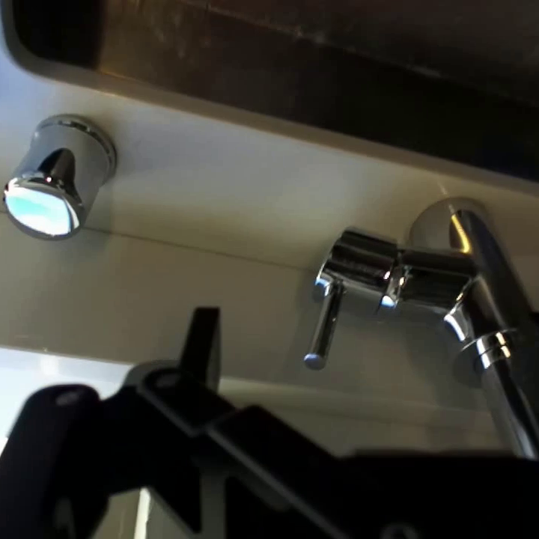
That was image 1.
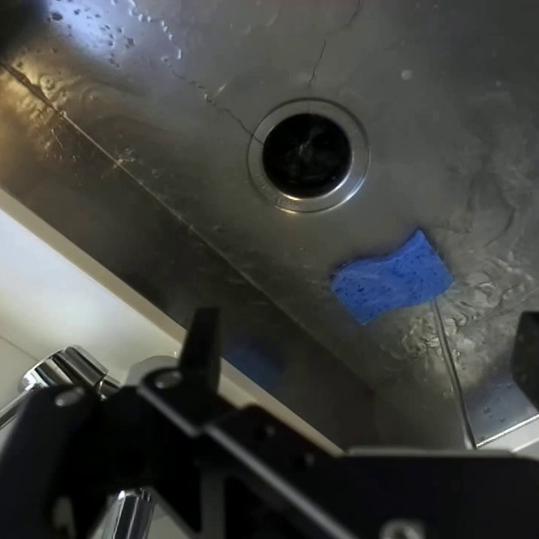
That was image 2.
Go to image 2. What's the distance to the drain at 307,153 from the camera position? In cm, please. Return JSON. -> {"answer_cm": 52.5}
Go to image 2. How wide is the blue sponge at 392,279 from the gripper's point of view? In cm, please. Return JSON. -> {"answer_cm": 6.2}
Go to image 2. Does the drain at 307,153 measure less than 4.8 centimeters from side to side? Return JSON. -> {"answer": false}
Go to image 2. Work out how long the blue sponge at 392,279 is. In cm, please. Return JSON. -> {"answer_cm": 11.5}
